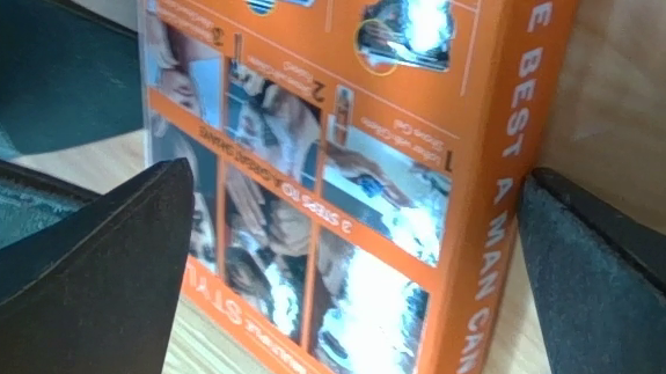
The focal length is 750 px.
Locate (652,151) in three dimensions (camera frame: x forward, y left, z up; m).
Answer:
(0.131, -0.057, 0.006)

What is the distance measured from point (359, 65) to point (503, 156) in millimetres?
31

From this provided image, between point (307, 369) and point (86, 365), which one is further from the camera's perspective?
point (307, 369)

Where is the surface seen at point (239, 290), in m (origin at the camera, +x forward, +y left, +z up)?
(0.200, 0.024, -0.026)

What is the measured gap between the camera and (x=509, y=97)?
12.5 centimetres

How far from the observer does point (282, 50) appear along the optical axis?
0.150 m

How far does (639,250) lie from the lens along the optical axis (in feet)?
0.324

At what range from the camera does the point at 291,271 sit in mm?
179

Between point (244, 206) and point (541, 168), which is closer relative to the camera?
point (541, 168)

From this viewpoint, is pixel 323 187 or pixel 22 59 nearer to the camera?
pixel 323 187

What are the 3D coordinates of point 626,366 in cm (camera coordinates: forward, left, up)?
(9.6, -3.7, -2.2)

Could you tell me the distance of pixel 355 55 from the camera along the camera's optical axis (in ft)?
0.447

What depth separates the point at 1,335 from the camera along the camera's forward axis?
7.7 cm

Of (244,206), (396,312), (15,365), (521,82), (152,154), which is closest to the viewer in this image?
(15,365)

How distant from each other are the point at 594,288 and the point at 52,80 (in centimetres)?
16.7

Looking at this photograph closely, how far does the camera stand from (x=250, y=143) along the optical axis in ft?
0.559

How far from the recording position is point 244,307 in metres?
0.201

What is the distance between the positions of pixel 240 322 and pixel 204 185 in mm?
40

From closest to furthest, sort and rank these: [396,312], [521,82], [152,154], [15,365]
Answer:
[15,365]
[521,82]
[396,312]
[152,154]

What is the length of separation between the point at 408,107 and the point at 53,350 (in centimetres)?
7.1

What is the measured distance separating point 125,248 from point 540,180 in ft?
0.245

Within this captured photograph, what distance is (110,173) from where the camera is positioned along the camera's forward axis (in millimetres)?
295

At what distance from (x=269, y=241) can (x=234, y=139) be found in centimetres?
2.6
